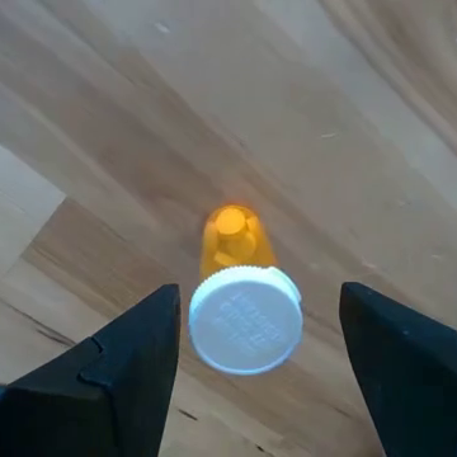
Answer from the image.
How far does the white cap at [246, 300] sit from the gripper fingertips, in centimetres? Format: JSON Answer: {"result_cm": 2.2}
